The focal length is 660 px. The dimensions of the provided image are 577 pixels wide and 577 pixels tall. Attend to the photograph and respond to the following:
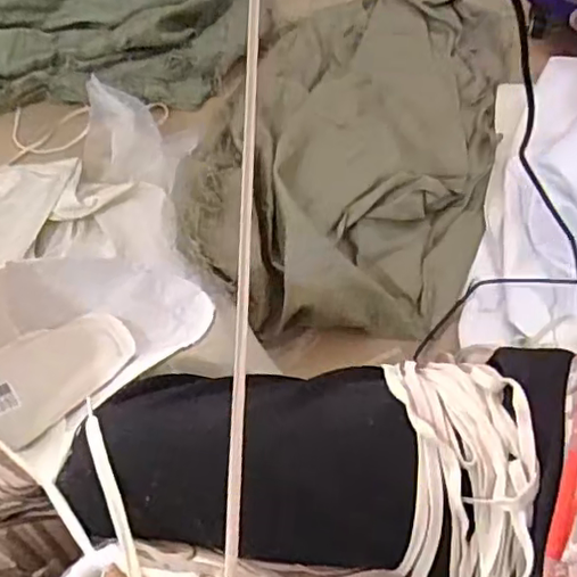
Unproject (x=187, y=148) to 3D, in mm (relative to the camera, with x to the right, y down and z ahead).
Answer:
(-162, -224, 1044)

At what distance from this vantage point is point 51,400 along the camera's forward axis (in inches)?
20.04

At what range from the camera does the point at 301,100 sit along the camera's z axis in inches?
41.61

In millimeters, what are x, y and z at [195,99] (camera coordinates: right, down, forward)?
(-158, -321, 1106)

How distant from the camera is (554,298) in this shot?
85.3 centimetres

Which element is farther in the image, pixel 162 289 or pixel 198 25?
pixel 198 25

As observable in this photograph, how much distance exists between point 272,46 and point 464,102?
0.35m

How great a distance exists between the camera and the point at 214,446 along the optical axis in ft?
1.38

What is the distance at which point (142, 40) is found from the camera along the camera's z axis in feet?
3.48

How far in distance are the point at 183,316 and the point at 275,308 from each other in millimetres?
275

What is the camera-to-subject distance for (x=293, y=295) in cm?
80.8

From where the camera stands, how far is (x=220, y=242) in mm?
836

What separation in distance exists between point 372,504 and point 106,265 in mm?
290

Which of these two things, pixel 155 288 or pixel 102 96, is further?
pixel 102 96

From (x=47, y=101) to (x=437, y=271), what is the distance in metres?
0.68

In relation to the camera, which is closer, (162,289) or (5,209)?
(162,289)

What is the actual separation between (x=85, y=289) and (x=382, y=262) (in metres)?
0.46

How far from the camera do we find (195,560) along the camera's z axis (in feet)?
1.28

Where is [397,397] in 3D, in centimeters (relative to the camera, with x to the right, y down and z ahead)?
(7.0, 7.0, 43.3)

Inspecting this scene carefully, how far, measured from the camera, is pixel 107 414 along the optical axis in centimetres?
43.7

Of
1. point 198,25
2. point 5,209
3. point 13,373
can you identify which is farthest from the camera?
point 198,25

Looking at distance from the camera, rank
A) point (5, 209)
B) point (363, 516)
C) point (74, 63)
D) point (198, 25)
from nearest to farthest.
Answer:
point (363, 516), point (5, 209), point (74, 63), point (198, 25)

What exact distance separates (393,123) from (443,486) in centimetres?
73.6
